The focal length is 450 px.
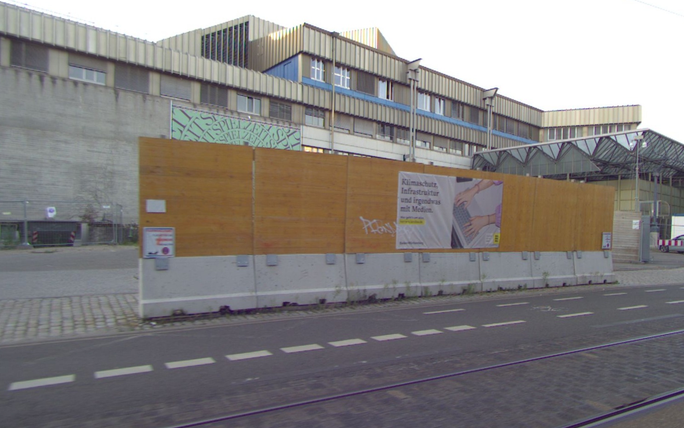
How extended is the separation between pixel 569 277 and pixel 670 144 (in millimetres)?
33153

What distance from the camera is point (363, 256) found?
32.4 ft

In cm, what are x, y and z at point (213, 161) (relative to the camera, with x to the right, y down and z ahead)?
(-237, -92, 842)

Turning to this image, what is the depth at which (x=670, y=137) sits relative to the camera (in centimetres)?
3658

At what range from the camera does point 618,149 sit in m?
39.0

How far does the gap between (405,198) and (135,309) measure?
598 cm

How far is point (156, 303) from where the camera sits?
7.74m

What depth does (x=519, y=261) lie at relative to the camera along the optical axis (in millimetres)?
12386

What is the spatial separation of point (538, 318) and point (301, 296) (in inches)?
174

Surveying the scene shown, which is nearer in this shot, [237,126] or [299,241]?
[299,241]

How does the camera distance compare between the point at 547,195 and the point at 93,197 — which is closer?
the point at 547,195

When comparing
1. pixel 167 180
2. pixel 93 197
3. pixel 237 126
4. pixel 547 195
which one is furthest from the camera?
pixel 237 126

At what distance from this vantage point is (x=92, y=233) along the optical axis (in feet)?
75.7

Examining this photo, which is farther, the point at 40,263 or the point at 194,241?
the point at 40,263

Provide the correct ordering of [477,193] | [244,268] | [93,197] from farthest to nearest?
[93,197] > [477,193] > [244,268]

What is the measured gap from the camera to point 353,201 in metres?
9.77

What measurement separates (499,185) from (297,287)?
6225 millimetres

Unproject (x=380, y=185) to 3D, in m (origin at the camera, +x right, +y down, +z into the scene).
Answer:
(0.85, -0.61, 10.07)

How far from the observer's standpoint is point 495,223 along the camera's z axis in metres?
11.9

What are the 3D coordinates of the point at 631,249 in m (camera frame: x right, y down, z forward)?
(14.46, 1.71, 22.19)

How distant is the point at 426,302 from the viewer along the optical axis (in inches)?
379

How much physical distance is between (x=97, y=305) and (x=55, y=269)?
5.90 meters

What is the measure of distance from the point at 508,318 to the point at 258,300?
4534 millimetres
